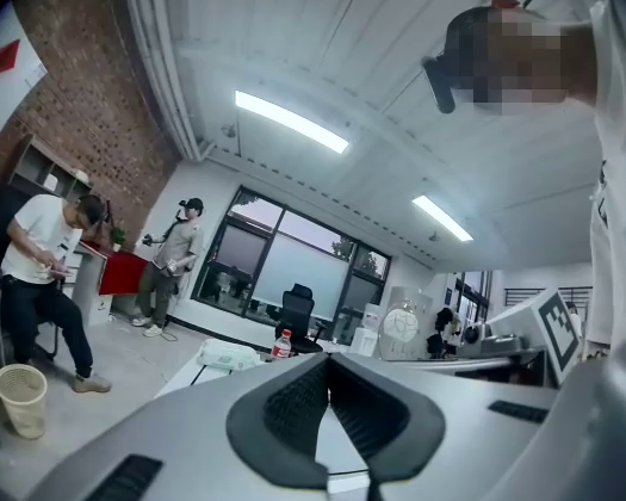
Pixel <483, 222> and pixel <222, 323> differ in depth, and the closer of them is pixel <483, 222>.
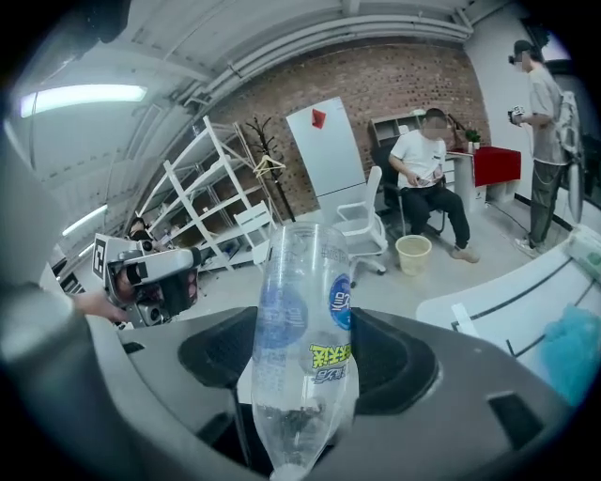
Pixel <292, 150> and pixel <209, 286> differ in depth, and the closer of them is pixel <292, 150>.
